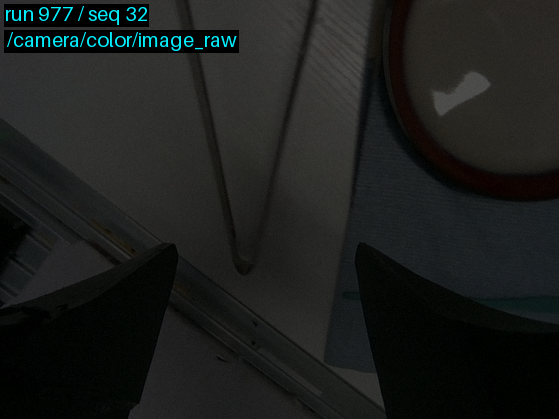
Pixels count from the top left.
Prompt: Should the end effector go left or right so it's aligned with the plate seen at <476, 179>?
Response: right

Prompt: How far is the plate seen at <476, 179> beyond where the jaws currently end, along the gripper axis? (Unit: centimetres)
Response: 8.6

